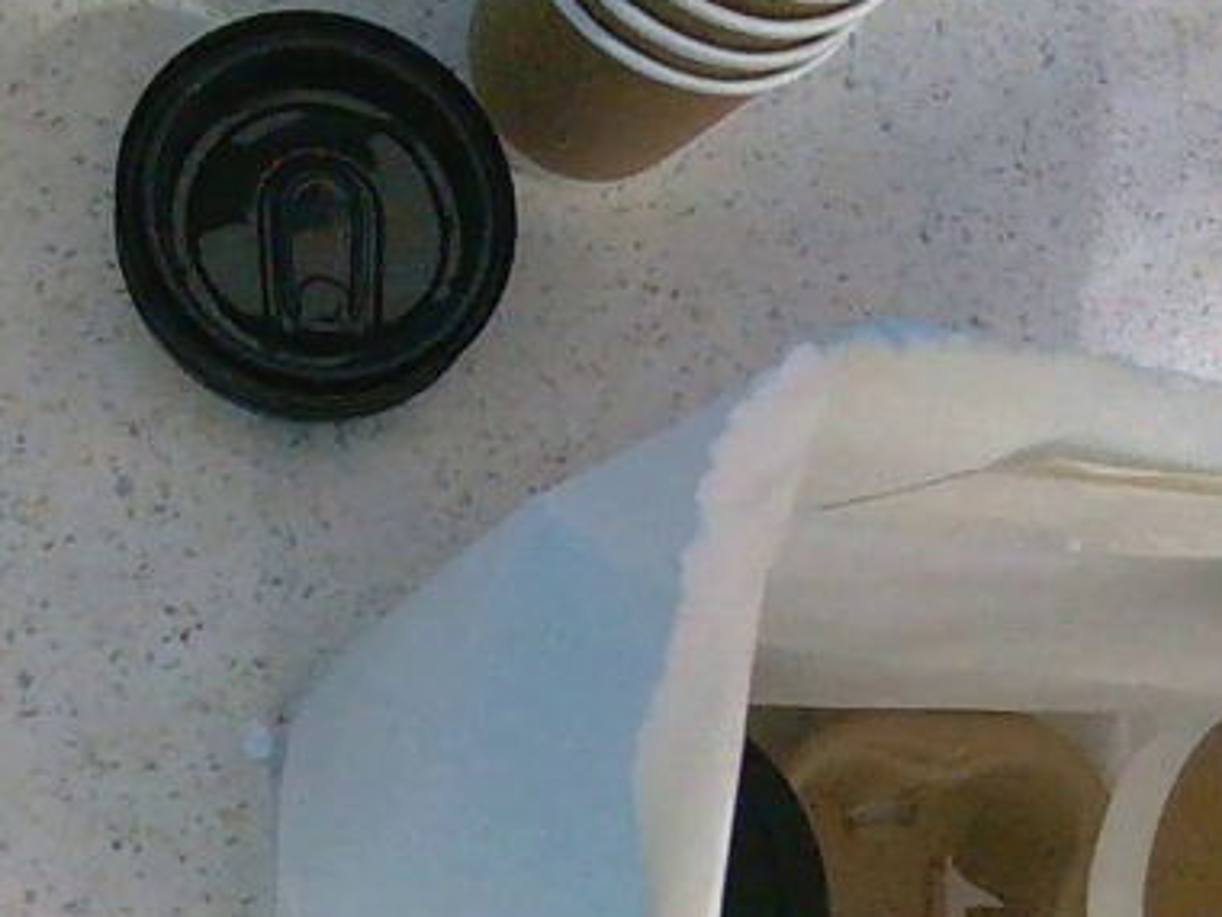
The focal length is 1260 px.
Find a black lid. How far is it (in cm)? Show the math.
Location: (310, 178)
Edges: (316, 14), (316, 416)
Apparent size = 416 - 14 = 402 px
Real size ≈ 9.2 cm
Depth = focal length * real size / apparent size = 1260 * 9.2 / 402 = 28.8 cm
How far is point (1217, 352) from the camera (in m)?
0.438
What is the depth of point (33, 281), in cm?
30.4
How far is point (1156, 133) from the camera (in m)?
0.438
